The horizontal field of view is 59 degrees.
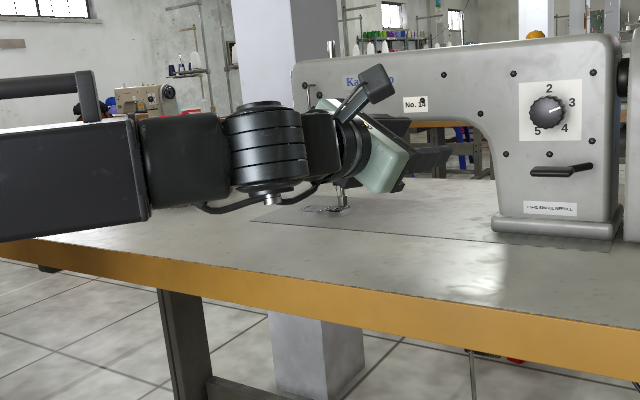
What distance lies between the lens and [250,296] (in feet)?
2.174

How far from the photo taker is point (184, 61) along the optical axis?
6.513 meters

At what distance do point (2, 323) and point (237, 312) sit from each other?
1085 mm

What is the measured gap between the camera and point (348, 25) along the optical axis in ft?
30.607

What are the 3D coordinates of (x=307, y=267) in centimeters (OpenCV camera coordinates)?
(-1.4, 7.8, 64.9)

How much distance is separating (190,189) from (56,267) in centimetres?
56.1

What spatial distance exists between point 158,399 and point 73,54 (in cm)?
446.7

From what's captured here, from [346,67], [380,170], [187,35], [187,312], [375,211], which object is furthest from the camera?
[187,35]

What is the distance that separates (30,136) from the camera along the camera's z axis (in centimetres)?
38.7

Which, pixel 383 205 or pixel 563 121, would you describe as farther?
pixel 383 205

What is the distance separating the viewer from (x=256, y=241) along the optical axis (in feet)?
2.532

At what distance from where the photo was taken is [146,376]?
1.961m

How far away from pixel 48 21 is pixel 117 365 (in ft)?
13.578

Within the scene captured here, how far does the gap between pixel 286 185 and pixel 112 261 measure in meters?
0.445

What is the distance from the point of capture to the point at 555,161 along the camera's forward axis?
0.658 metres

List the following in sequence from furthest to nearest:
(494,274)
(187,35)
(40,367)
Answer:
(187,35)
(40,367)
(494,274)

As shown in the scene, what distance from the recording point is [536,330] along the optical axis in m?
0.482

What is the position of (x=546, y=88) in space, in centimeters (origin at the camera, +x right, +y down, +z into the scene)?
(25.8, -12.7, 64.4)

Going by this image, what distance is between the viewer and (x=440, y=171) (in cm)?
266.7

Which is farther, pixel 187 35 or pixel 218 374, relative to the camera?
pixel 187 35

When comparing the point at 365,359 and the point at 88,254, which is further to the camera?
the point at 365,359

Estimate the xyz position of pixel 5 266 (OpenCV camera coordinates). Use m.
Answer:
(-1.906, 0.403, 3.421)

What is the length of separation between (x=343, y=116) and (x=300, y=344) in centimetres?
130.8
